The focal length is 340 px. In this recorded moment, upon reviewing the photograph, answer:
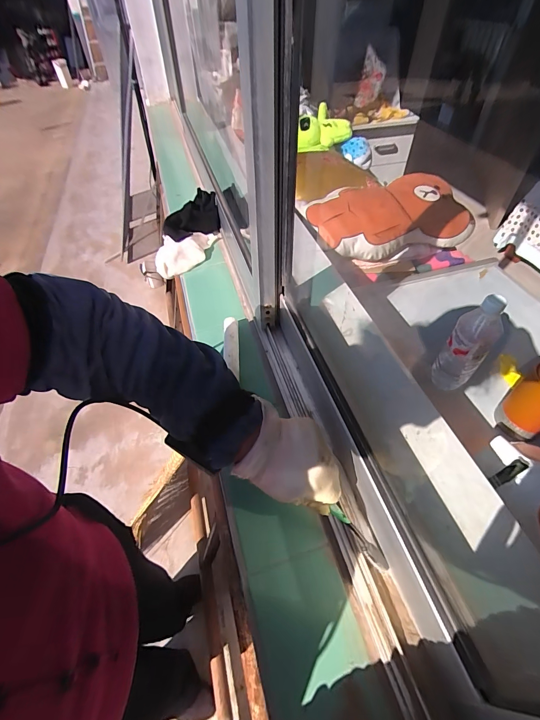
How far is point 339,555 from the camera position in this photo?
0.379m

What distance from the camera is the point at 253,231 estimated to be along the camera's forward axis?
0.808m

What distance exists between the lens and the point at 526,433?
1.963 ft

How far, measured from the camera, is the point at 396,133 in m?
1.881

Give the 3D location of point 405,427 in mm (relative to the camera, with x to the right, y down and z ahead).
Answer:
(185, 91, 460)

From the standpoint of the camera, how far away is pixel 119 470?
1308 mm

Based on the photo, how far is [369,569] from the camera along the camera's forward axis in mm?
354

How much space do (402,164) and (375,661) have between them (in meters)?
2.347

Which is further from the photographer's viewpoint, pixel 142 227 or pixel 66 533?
pixel 142 227

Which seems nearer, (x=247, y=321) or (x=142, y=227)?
(x=247, y=321)

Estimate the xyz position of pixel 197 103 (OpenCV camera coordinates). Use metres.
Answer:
(-0.325, -1.147, 1.514)

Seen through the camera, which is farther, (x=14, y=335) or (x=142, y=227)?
(x=142, y=227)

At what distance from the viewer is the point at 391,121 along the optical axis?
71.65 inches

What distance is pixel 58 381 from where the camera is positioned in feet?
0.983

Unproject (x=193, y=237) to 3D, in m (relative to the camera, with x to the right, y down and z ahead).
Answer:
(-0.169, -0.269, 0.743)

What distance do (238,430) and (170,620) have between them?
91.6 centimetres

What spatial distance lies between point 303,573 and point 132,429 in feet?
4.213

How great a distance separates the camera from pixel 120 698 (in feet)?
1.228

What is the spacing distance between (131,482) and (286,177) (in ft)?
4.037

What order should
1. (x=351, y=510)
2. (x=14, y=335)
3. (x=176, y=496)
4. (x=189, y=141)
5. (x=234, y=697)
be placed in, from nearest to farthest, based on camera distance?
(x=14, y=335), (x=351, y=510), (x=234, y=697), (x=189, y=141), (x=176, y=496)

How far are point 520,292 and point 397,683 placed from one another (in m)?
0.949

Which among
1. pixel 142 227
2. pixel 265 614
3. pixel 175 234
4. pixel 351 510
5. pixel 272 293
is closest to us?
pixel 265 614

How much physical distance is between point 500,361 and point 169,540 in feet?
3.772
